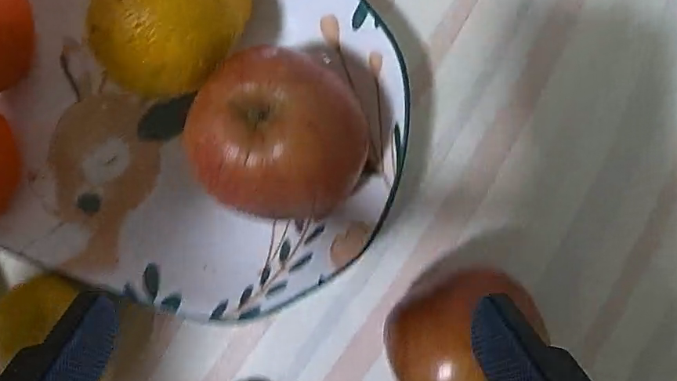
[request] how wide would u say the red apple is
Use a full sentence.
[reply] A gripper closing on the red apple needs an opening of about 2.4 inches.
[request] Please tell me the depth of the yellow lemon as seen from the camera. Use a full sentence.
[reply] The camera sees the yellow lemon at a depth of 6.3 inches.
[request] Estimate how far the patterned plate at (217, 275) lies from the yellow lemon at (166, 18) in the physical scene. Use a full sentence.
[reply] As the crow flies, the yellow lemon to the patterned plate is 4.1 inches.
